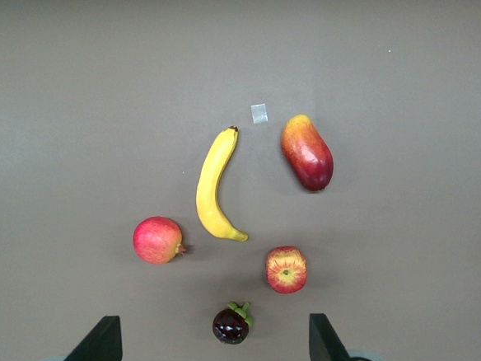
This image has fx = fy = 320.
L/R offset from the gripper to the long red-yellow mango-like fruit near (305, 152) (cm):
right by 11
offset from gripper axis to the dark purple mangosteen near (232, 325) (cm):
right by 0; down by 17
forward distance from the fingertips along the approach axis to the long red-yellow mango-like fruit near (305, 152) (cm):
32
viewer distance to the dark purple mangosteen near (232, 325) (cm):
51
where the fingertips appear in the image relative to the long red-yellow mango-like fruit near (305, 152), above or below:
below
